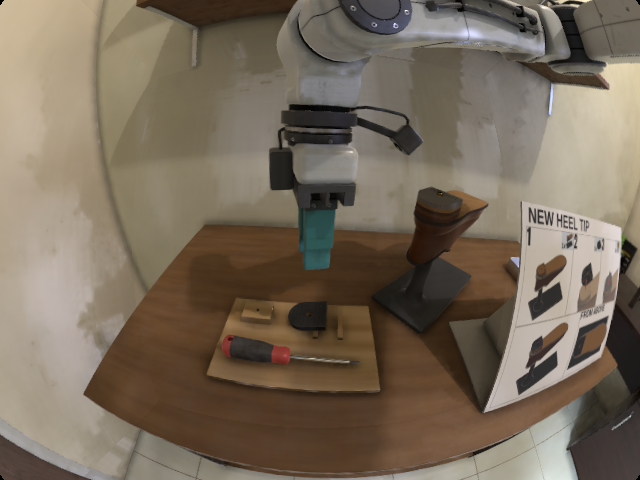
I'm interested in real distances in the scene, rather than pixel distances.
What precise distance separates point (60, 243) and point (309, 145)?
0.838 metres

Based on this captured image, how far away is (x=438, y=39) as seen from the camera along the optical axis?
0.334ft

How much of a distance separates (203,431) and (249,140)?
2.054 ft

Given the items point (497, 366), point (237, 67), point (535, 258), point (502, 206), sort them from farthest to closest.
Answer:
1. point (502, 206)
2. point (237, 67)
3. point (497, 366)
4. point (535, 258)

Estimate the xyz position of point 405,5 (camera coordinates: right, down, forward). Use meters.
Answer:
(0.048, -0.133, 0.082)

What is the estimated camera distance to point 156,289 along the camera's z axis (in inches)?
17.06

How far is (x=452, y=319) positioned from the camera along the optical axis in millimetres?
399

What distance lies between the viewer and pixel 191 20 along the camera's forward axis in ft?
1.135

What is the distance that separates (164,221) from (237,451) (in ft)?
2.437

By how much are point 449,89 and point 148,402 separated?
898 millimetres

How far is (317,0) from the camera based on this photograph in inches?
3.47

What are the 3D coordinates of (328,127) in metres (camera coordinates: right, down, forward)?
(0.007, -0.091, 0.180)

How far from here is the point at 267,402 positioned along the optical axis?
0.874ft

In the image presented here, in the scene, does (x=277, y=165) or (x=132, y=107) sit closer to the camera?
(x=277, y=165)

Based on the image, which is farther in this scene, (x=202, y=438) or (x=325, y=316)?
(x=325, y=316)

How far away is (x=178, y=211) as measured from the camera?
2.248 ft

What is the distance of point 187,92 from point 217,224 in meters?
0.414

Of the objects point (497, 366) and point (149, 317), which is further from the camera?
point (149, 317)

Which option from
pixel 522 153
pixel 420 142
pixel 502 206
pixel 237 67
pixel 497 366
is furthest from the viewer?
pixel 502 206

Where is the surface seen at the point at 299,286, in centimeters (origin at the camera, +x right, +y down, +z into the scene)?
(-4.2, 9.5, 48.0)

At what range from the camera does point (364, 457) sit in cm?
20.1

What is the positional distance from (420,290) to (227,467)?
1033mm

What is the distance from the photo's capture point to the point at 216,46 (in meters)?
0.436
